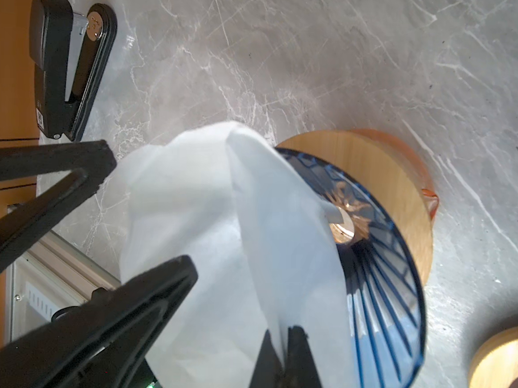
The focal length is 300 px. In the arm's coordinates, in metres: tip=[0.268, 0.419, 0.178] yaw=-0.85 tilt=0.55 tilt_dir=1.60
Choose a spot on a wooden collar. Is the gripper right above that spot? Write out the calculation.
Wooden collar: at (377, 162)
Where the gripper would land: (374, 213)
Error right in the image ≈ 0.017 m
Error up in the image ≈ 0.048 m
Image right, in the arm's axes = (cos(yaw), sin(yaw)) = (cos(-0.85), sin(-0.85)) = (0.660, -0.751)
Image up, in the arm's axes = (-sin(yaw), cos(yaw)) = (0.751, 0.660)
Move = error right · image right + error up · image up = 0.017 · (0.660, -0.751) + 0.048 · (0.751, 0.660) = (0.047, 0.019) m
New position = tip + move = (0.268, 0.419) + (0.047, 0.019) = (0.315, 0.438) m
Length of the move = √(0.047² + 0.019²) = 0.051 m
Lined up (within 0.02 m)? 0.051 ≥ 0.02, so no
